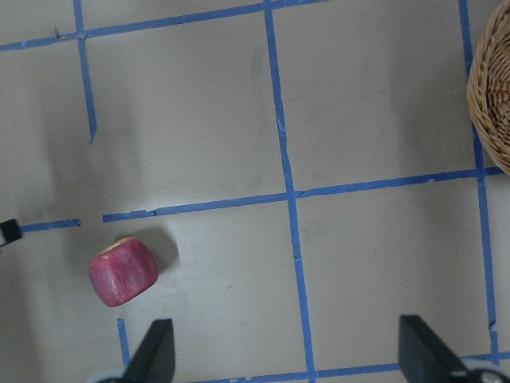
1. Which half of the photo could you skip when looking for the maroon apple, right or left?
right
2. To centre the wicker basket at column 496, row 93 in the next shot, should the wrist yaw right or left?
right
